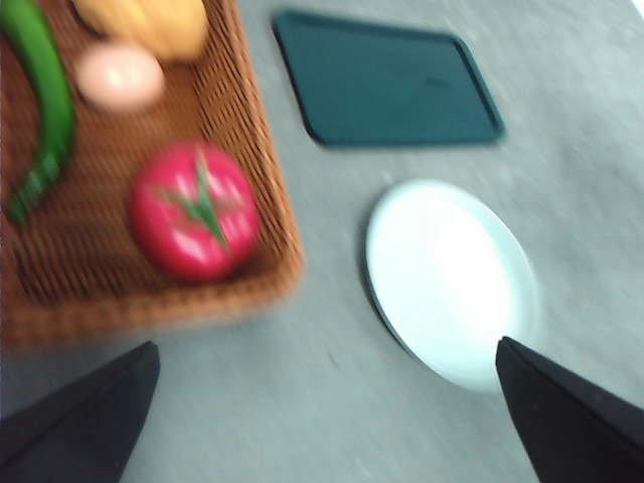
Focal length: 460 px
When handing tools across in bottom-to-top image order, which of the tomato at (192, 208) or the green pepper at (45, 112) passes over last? The green pepper
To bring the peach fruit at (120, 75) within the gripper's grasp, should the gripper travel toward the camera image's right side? No
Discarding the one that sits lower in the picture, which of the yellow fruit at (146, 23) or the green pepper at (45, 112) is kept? The yellow fruit
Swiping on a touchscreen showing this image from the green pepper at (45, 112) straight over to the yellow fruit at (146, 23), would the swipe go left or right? Right
